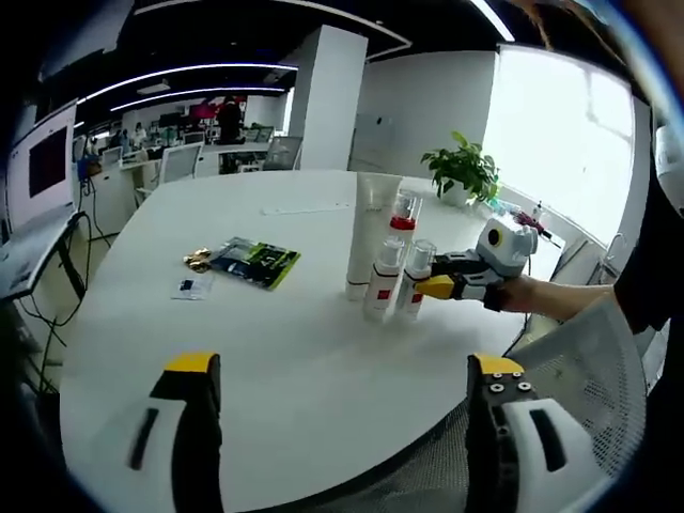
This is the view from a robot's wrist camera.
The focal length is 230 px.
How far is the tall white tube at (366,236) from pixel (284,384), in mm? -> 199 mm
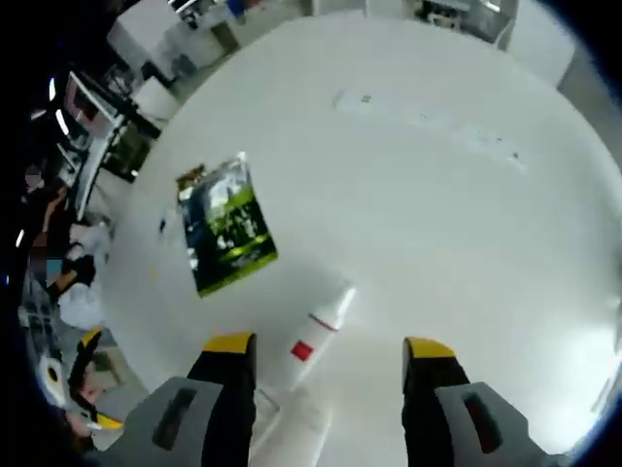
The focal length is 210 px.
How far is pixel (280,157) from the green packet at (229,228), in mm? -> 103 mm
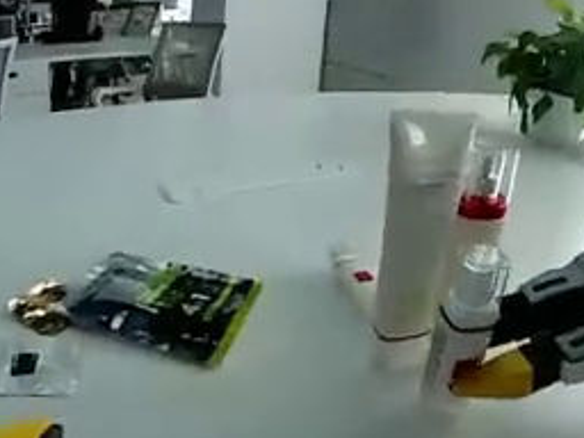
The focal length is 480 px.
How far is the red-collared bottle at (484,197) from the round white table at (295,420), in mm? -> 190 mm
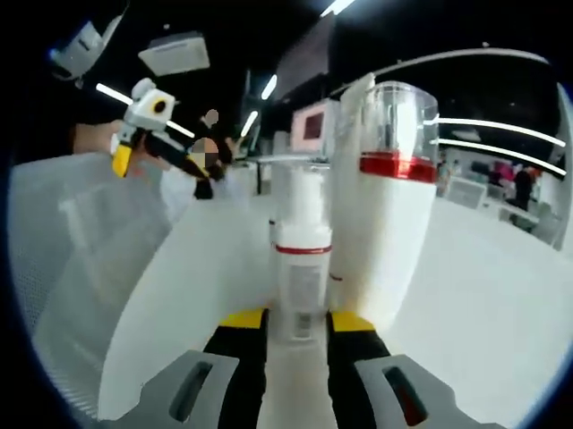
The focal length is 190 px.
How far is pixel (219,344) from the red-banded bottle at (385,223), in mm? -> 92 mm
